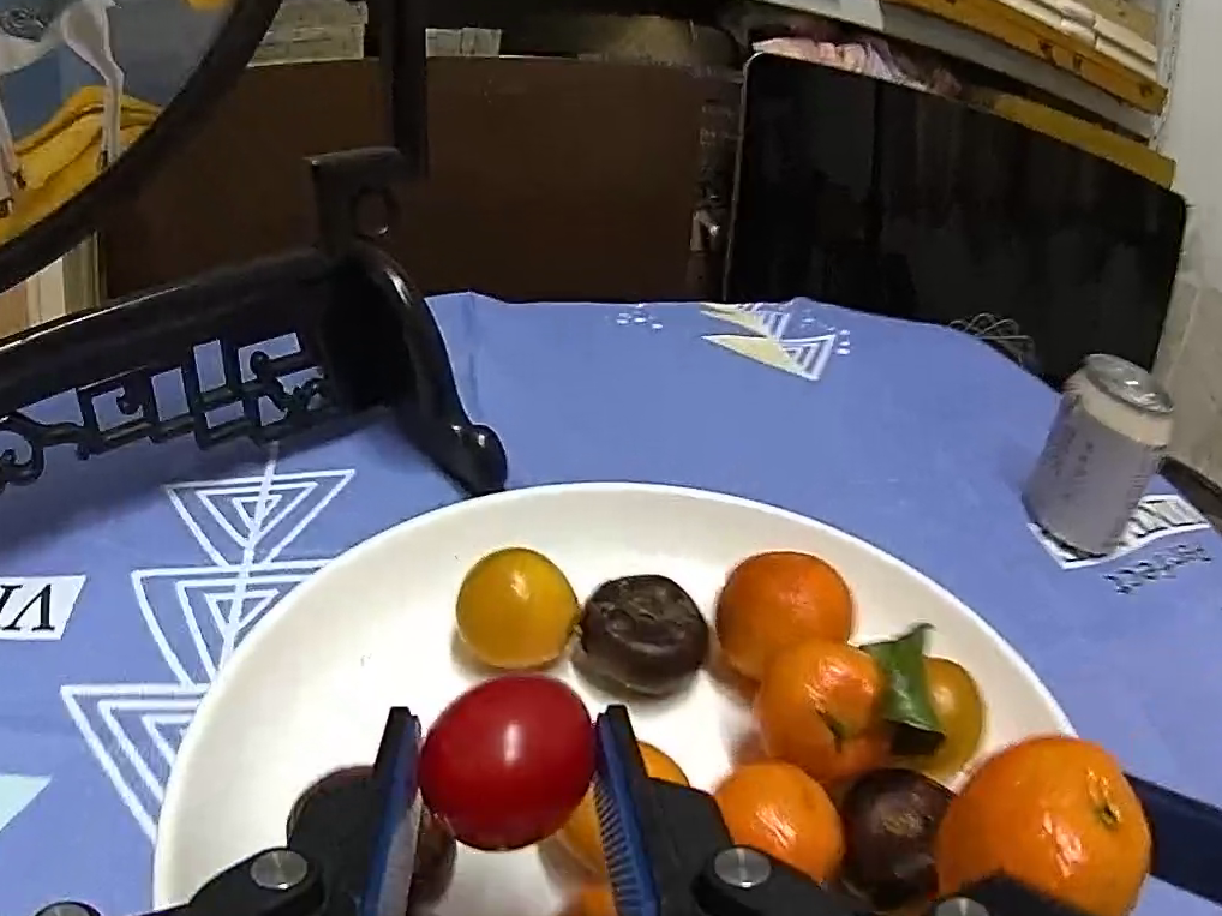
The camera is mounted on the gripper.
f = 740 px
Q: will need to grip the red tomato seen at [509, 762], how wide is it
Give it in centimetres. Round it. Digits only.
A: 3
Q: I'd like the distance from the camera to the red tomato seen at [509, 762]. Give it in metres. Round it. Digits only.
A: 0.11
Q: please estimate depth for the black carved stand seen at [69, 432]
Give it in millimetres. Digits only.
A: 254
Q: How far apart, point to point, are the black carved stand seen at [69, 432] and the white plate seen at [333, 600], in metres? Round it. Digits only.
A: 0.14
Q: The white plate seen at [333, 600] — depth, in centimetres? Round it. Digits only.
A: 22
